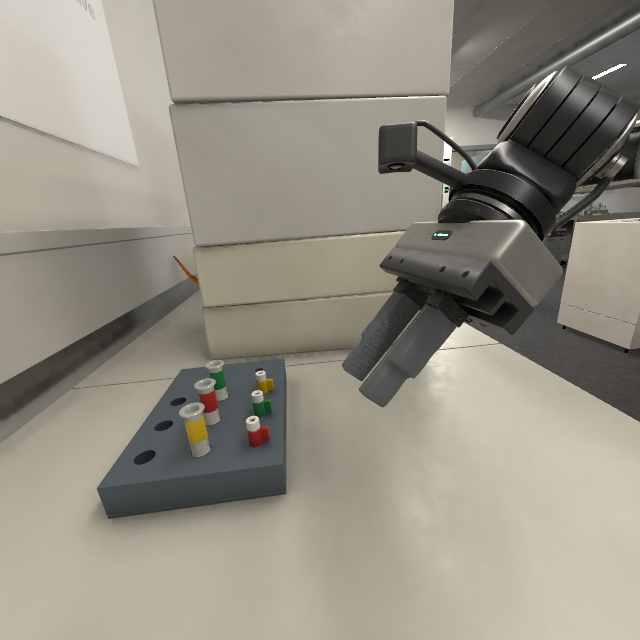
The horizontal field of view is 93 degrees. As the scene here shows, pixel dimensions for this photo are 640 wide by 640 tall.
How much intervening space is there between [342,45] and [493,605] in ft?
1.966

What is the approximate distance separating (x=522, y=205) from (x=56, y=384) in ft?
2.268

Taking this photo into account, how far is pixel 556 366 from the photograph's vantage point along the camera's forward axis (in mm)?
2215

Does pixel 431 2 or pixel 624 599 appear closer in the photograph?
pixel 624 599

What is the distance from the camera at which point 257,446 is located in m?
0.277

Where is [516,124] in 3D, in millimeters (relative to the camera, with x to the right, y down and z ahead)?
(127, -126, 196)

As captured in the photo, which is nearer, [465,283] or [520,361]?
[465,283]

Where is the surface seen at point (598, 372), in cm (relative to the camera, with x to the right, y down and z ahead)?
(192.6, 36.3, 210.0)

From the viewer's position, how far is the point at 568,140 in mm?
184

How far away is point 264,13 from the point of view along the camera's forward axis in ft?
1.286

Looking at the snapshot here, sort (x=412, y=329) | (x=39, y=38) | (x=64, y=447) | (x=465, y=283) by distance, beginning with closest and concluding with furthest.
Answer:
(x=465, y=283) → (x=412, y=329) → (x=64, y=447) → (x=39, y=38)

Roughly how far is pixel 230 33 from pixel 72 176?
1.470 ft

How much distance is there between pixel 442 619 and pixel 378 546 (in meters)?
0.052

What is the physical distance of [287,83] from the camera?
419 mm

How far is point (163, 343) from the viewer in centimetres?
64.6

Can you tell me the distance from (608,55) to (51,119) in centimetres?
550.7

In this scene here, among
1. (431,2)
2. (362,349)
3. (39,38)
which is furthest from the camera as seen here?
(39,38)

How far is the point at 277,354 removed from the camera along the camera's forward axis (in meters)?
0.548

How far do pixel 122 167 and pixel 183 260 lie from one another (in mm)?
323

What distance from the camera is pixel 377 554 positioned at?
0.705 ft

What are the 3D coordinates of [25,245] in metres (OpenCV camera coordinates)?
(-0.416, -0.105, 0.429)

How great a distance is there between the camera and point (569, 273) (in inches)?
106.74

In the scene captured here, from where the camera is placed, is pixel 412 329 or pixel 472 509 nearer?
pixel 412 329
